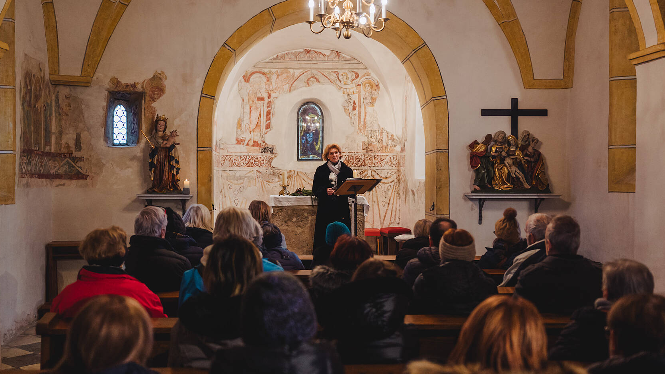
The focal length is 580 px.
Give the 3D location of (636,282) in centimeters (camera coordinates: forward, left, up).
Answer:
(235, -126, -40)

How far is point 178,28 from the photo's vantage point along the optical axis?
758cm

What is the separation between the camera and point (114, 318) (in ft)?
5.42

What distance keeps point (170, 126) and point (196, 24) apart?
1.40 meters

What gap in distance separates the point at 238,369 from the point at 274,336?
14 centimetres

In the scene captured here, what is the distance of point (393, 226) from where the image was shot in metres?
13.8

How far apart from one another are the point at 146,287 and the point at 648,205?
14.6ft

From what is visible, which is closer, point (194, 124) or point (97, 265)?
point (97, 265)

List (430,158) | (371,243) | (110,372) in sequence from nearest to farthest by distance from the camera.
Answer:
(110,372) < (430,158) < (371,243)

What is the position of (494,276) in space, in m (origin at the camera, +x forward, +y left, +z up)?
(5.08, -1.44, -0.80)

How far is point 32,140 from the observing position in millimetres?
6541

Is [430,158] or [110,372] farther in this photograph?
[430,158]

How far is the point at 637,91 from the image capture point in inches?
212

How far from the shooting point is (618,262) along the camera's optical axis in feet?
8.07

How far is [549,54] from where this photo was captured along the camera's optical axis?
7652 mm

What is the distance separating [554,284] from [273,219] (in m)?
6.72

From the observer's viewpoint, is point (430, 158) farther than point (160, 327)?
Yes

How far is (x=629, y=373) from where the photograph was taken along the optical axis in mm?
1850

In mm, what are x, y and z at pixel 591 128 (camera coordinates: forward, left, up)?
(7162, -3252, 738)

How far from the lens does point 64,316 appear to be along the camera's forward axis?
10.6 feet

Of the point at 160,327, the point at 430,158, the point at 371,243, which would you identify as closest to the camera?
the point at 160,327

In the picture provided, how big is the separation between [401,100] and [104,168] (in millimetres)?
7696

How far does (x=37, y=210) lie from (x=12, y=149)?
3.45 feet
